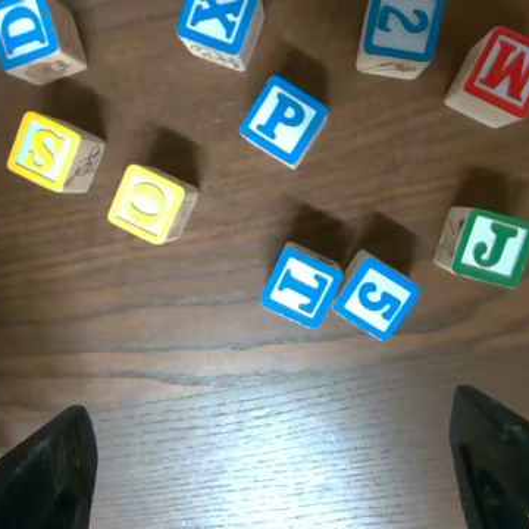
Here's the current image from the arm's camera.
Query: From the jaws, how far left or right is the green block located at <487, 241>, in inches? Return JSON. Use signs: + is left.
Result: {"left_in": -3.9}
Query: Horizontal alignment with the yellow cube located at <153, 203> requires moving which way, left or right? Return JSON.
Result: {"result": "left"}
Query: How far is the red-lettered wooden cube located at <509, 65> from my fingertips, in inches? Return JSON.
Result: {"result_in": 7.4}
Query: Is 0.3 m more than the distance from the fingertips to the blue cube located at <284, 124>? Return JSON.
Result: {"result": true}
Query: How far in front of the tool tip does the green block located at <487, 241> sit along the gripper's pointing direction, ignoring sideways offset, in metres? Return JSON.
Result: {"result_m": 0.122}
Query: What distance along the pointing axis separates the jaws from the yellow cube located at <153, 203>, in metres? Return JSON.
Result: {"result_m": 0.141}
